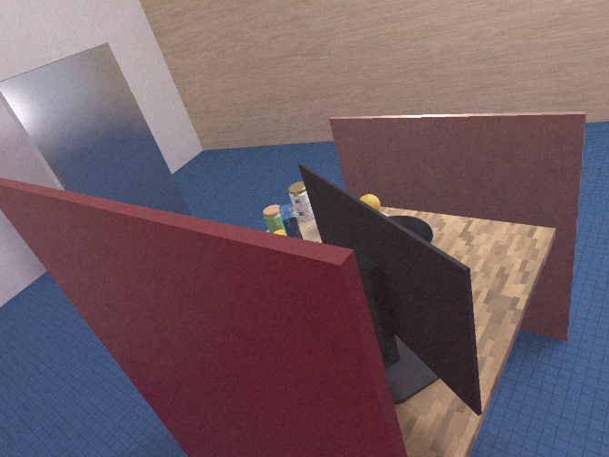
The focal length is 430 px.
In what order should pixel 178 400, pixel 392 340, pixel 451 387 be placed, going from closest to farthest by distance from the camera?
pixel 451 387 < pixel 392 340 < pixel 178 400

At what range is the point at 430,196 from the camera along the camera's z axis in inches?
67.20

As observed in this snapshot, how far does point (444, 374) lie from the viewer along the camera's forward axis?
757 millimetres

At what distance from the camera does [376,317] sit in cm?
86.9

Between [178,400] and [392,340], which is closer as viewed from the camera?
[392,340]

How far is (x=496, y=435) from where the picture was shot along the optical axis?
150.1 cm

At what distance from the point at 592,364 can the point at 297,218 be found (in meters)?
1.247

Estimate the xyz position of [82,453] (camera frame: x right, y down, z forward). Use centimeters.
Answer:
(-99.0, 100.7, 191.4)

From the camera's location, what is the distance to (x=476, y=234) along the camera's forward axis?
4.045 ft

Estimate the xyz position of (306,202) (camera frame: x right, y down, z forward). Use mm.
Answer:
(9, -91, 1502)

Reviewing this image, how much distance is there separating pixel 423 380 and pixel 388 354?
0.086m

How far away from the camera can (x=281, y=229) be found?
144.5 cm

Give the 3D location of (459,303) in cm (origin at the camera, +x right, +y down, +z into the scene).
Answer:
(21.6, 10.4, 59.2)

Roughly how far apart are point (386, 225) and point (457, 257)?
0.570m

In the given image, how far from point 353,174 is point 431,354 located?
1.206 m

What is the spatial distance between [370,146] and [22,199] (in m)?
1.272

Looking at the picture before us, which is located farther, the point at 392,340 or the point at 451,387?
the point at 392,340

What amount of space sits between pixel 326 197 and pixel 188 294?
418 millimetres

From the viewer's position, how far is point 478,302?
1.024m

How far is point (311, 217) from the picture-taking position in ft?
5.034

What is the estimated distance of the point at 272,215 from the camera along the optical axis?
1441mm

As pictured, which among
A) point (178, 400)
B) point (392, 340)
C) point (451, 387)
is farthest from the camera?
point (178, 400)
